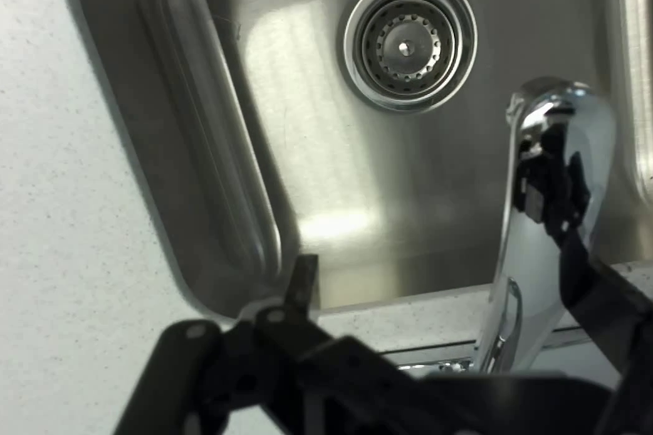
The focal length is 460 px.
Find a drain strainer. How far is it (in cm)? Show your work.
Location: (412, 31)
Edges: (344, 47), (475, 47)
Span in the image = 475 - 344 = 131 px
True span: about 11.6 cm
Depth = focal length * true span / span in the image = 460 * 11.6 / 131 = 40.7 cm
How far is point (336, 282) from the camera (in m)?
0.43
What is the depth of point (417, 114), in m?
0.42
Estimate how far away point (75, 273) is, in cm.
33.0
